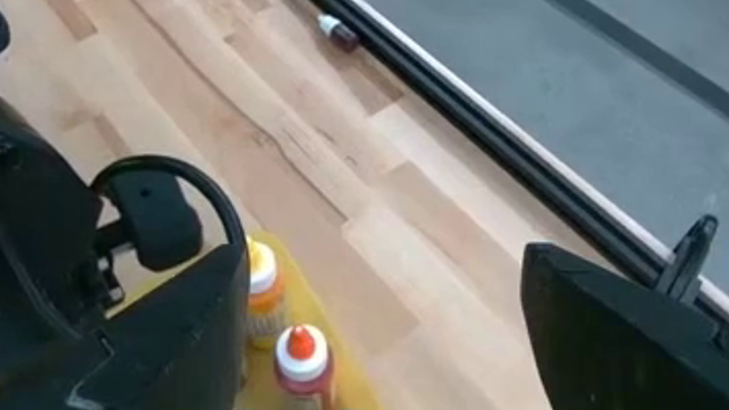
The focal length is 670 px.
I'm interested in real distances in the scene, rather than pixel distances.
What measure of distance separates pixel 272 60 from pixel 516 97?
4.015 feet

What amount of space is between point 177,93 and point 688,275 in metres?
0.430

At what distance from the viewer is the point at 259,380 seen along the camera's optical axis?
449 millimetres

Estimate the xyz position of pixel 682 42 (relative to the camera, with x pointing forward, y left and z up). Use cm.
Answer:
(184.9, -87.7, 45.1)

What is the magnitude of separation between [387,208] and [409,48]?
0.166 metres

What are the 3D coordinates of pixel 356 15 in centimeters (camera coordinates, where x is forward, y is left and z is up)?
(62.3, 0.8, 18.0)

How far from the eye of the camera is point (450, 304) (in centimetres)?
48.3

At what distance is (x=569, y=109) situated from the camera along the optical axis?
1.709 meters

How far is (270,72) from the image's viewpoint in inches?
23.58

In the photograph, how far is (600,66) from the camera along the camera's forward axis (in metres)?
1.793

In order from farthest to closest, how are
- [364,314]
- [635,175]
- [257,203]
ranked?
[635,175]
[257,203]
[364,314]

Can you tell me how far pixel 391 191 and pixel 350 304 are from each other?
3.99 inches

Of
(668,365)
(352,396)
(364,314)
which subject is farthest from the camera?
(364,314)

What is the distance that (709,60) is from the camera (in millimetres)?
1817

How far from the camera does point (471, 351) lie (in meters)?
0.465

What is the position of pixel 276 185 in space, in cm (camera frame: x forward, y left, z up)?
(53.4, 7.1, 1.6)

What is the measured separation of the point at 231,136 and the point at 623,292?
496 mm

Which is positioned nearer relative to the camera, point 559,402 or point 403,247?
point 559,402

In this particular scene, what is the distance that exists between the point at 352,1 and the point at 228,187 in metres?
0.228

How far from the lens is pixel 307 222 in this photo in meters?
0.516

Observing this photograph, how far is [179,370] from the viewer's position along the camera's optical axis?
0.226 ft

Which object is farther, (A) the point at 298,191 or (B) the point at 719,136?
(B) the point at 719,136

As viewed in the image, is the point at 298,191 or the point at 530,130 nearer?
the point at 298,191
